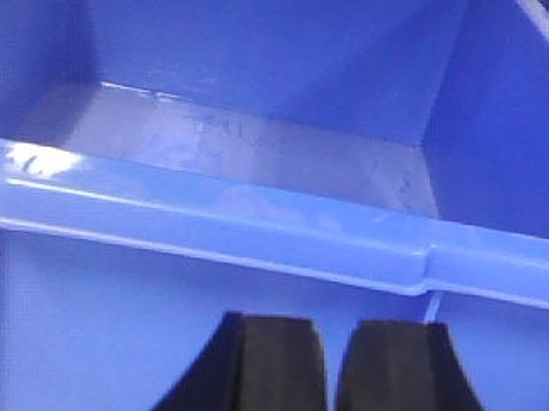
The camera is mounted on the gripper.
(1) How far from the camera would you say pixel [505, 21] is? A rough figure will do.
Solution: Approximately 558 millimetres.
(2) is pixel [123, 410] closer than 120 millimetres to the camera
Yes or no?
Solution: No.
(3) Of pixel [447, 188] and pixel [319, 253], which one is farther from the camera?
Solution: Pixel [447, 188].
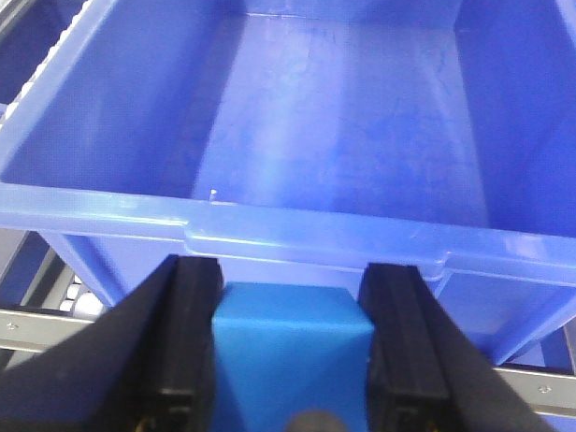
(4) How far from the camera would you say pixel [120, 167] is? A rough figure will do.
Solution: Approximately 363 millimetres.
(5) is pixel [265, 259] closer than 100 millimetres to the camera
Yes or no?
Solution: No.
(6) Of pixel [309, 299] and pixel [209, 203], which one is farther from the camera?
Solution: Pixel [209, 203].
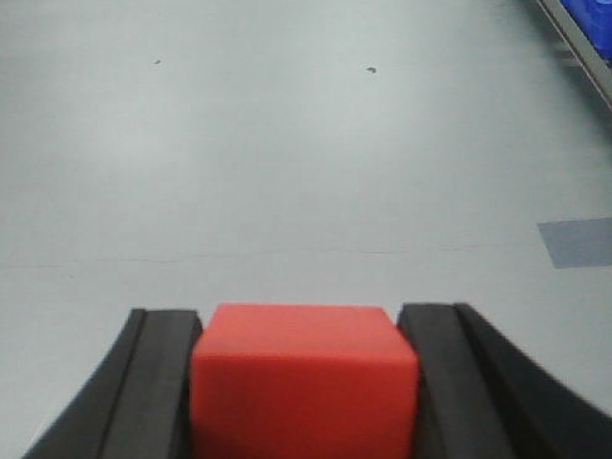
(7) How far from the camera would you say pixel [117, 454] is? A rough figure will do.
Solution: Approximately 77 millimetres.
(8) is pixel [178, 52] closer than 5000 millimetres to the camera
Yes or no?
Solution: Yes.
(9) Of pixel [556, 89] and pixel [143, 50], which one is farther from the camera?
Solution: Pixel [143, 50].
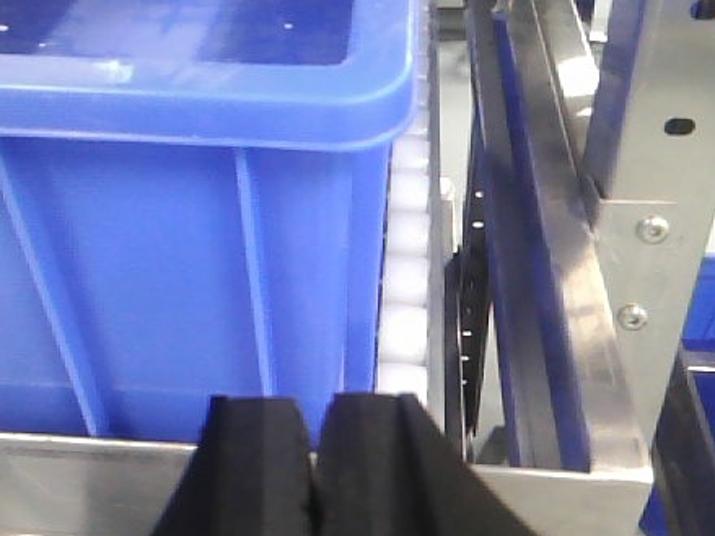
(10) How far from the camera would you say pixel [577, 295] is? A rough figure will do.
Solution: Approximately 342 millimetres.
(11) is pixel [67, 281] closer than 130 millimetres to the camera
Yes or no?
Solution: No.
(12) Of pixel [251, 124] and pixel [538, 116], which one is farther from the camera?
Solution: Pixel [538, 116].
